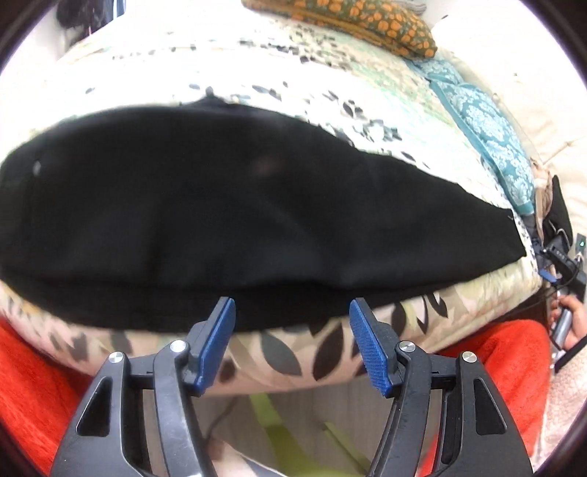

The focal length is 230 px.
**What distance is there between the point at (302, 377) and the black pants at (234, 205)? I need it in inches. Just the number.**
6.3

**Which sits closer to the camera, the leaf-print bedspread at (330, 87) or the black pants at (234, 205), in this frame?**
black pants

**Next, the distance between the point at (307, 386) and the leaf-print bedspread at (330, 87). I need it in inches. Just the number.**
18.9

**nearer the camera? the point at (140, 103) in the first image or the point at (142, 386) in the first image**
point at (142, 386) in the first image

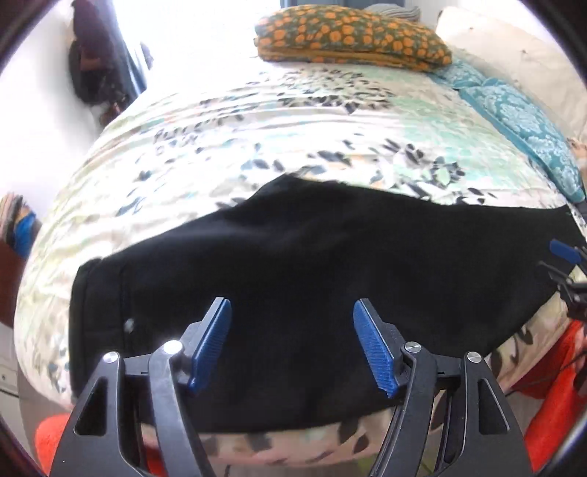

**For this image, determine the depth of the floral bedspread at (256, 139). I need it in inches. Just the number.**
14.7

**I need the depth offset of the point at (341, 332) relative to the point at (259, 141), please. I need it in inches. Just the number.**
-7.5

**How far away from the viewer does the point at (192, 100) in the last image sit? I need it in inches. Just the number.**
21.7

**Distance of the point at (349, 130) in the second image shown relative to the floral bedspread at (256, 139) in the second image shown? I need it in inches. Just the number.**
7.0

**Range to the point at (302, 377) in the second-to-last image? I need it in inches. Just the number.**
6.7

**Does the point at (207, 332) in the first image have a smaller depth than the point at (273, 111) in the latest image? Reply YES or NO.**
YES

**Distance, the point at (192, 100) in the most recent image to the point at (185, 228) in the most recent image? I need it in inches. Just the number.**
22.5

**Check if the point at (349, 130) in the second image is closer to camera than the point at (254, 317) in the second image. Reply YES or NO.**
NO

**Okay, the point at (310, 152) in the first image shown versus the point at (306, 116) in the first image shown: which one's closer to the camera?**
point at (310, 152) in the first image shown

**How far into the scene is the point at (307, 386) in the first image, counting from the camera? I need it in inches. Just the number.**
7.0

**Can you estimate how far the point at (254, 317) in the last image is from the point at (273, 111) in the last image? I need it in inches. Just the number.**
17.2

